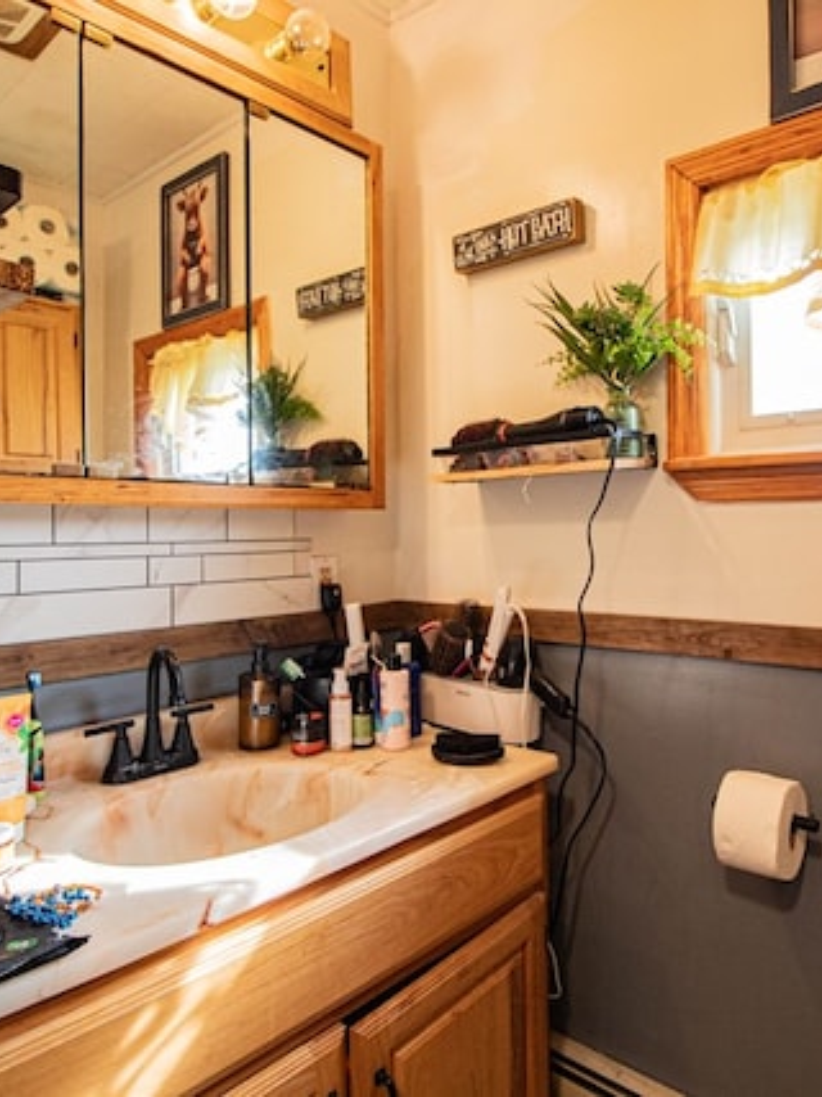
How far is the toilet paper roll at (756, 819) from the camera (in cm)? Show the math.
Opposite edges: (764, 772), (764, 878)
Real span ≈ 16.7 cm
Span in the image = 878 - 772 = 106 px
Focal length ≈ 770 px
Depth = focal length · real span / span in the image = 770 · 16.7 / 106 = 121.3 cm
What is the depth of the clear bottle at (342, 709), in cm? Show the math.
Opposite edges: (341, 666), (340, 751)
Real span ≈ 15.9 cm
Span in the image = √((341 - 340)² + (751 - 666)²) = 85 px
Depth = focal length · real span / span in the image = 770 · 15.9 / 85 = 144.0 cm
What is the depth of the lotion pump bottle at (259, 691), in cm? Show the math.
Opposite edges: (259, 644), (258, 751)
Real span ≈ 20.0 cm
Span in the image = √((259 - 258)² + (751 - 644)²) = 107 px
Depth = focal length · real span / span in the image = 770 · 20.0 / 107 = 143.9 cm
